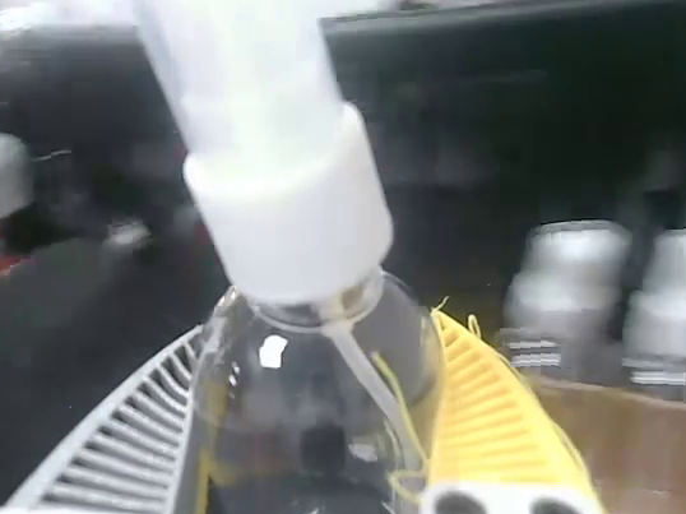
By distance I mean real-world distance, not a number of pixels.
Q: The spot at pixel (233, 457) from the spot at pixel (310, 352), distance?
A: 0.9 inches
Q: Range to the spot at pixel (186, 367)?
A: 4.1 inches
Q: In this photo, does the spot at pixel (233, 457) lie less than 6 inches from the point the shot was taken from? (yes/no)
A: yes
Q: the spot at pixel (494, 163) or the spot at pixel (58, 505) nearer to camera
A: the spot at pixel (58, 505)
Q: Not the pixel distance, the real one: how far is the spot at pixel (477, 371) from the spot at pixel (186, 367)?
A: 2.0 inches
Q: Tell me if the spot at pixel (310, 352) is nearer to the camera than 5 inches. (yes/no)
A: yes
